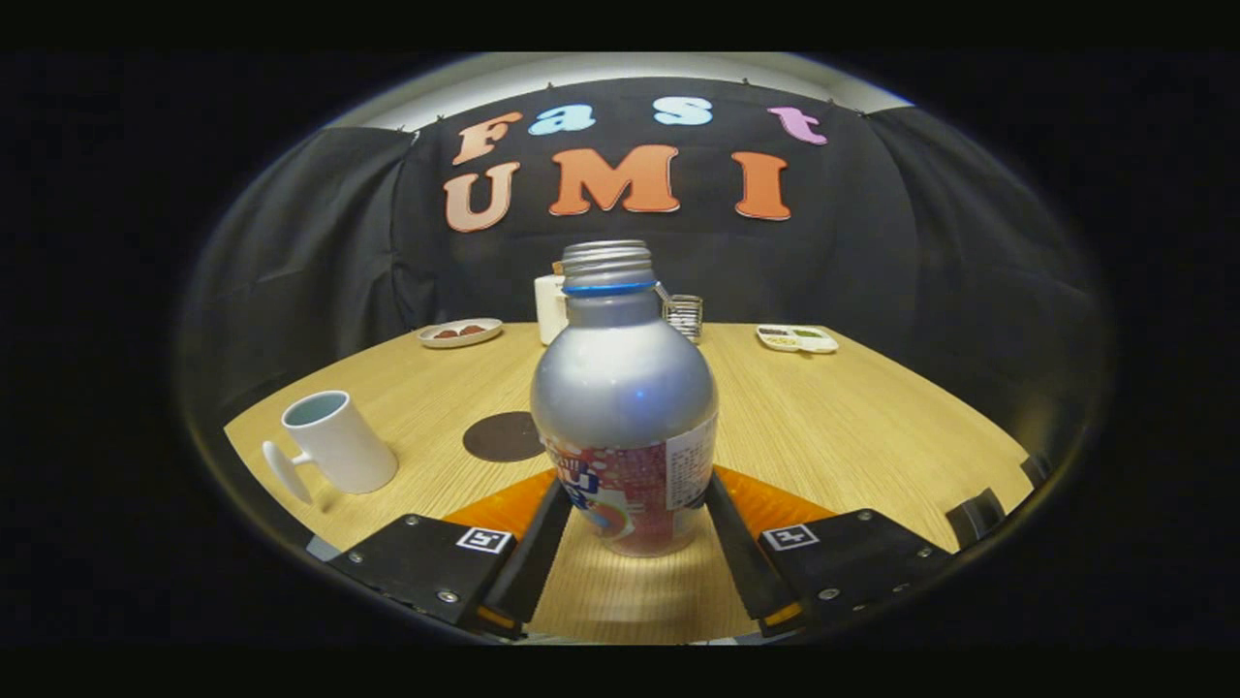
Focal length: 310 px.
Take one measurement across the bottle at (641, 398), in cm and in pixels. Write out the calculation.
Actual size ≈ 6.5 cm
Edge pixels: (531, 398), (717, 398)
Size in the image = 717 - 531 = 186 px
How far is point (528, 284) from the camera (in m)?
0.895
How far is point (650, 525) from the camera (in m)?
0.117
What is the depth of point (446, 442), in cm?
28.1
